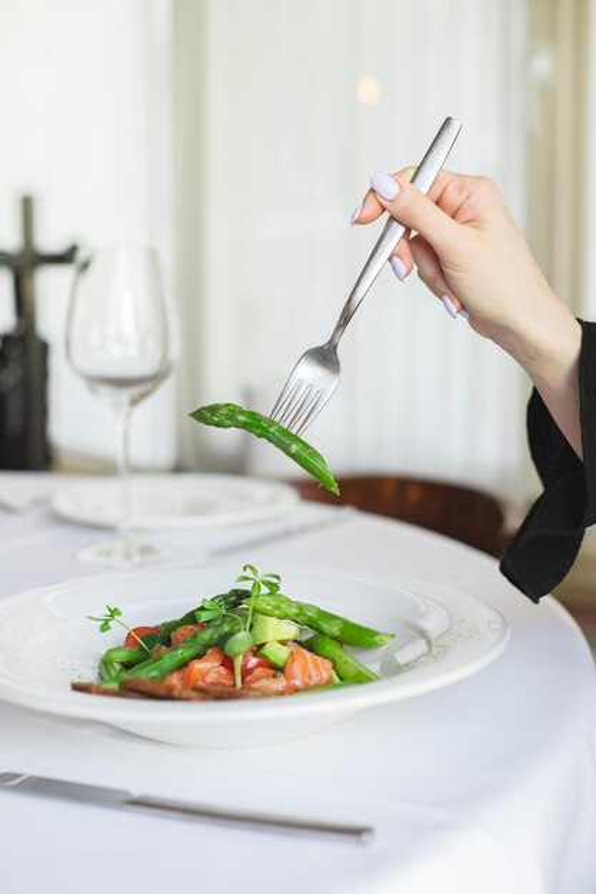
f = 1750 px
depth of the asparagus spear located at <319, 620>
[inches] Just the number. 36.2
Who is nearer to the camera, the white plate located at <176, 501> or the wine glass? wine glass
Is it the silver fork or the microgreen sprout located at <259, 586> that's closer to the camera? microgreen sprout
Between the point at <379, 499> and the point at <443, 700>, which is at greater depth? point at <379, 499>
